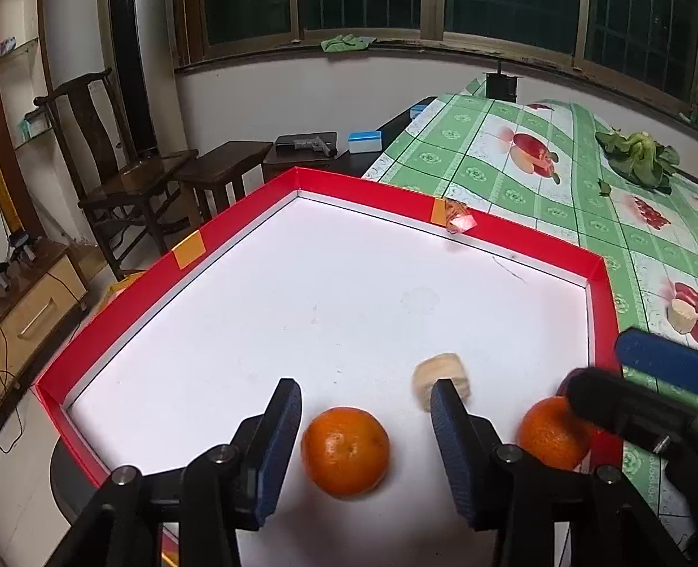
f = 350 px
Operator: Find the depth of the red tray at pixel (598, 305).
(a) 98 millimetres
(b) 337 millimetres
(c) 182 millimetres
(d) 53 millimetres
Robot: c
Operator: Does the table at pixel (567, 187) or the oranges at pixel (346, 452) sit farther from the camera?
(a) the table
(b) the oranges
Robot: a
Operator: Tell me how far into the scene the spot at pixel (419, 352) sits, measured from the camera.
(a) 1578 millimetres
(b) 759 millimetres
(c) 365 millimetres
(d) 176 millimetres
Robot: d
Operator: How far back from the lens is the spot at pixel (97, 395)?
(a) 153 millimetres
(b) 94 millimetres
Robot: a
